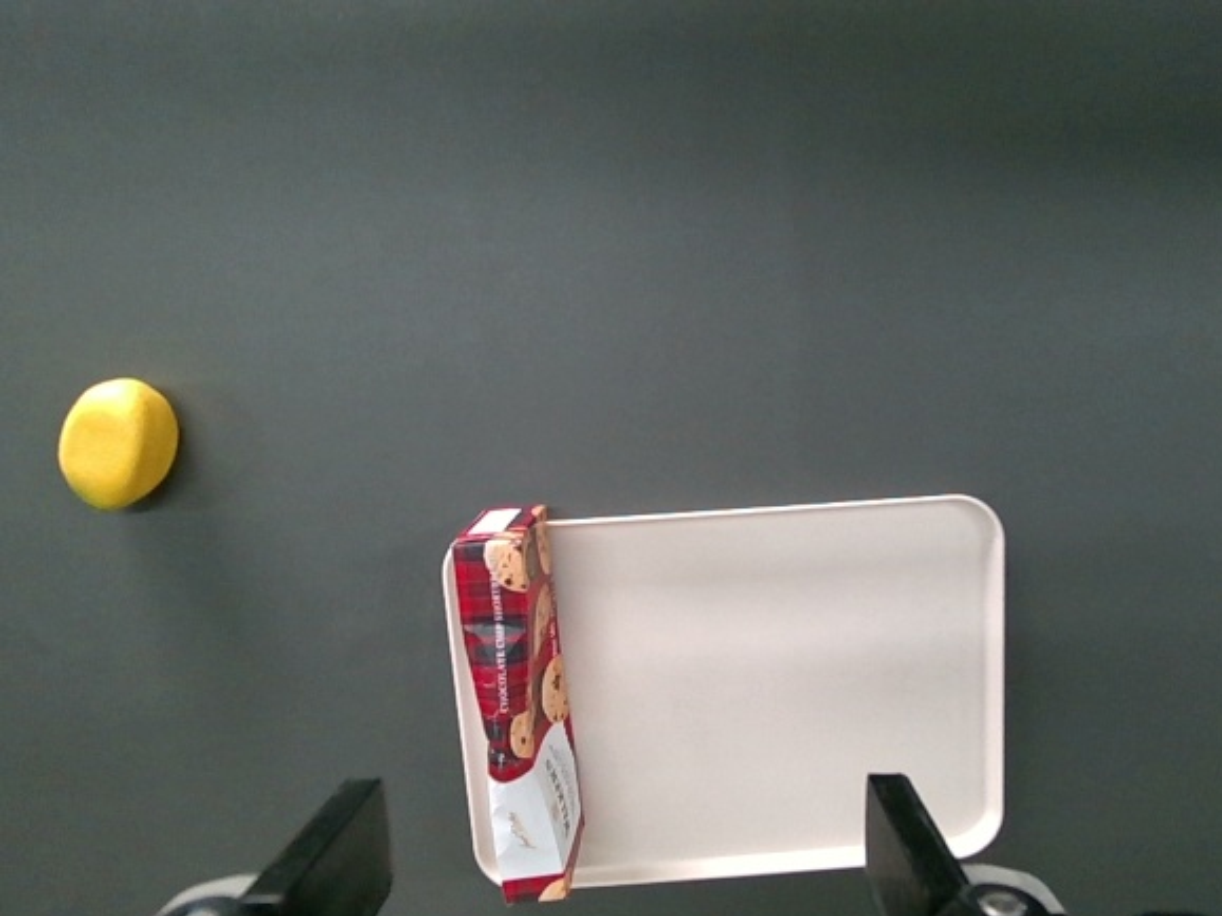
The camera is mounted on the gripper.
- Tell me if the yellow fruit would slide into a 0.03m opening without touching the sides. Reply YES or NO.
- NO
- If I'm looking through this camera, how far away is the yellow fruit? Report lengths in m. Roughly is fine.
- Around 0.49m
- From where this photo was taken, how far away is the box? Report lengths in m. Roughly is fine.
- Around 0.46m
